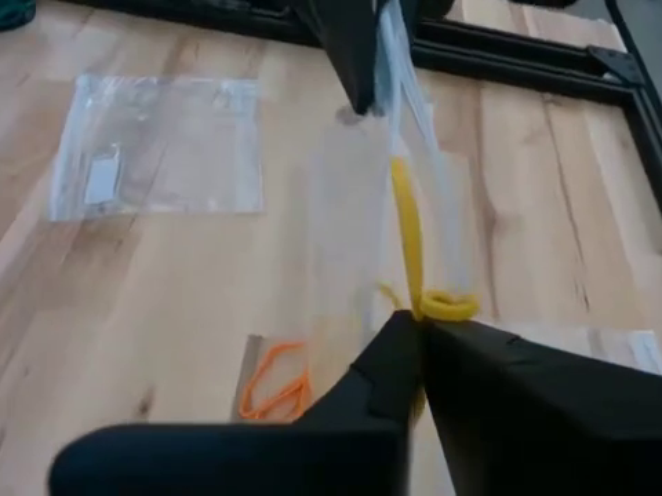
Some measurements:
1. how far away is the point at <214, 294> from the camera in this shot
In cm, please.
32 cm from the camera.
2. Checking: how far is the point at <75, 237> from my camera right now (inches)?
It's about 13 in away.
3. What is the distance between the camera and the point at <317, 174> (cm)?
39 cm.
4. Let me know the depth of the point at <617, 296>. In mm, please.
346 mm.
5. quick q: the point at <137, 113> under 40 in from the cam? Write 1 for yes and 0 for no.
1
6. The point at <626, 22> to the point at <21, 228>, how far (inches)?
About 104 in apart.
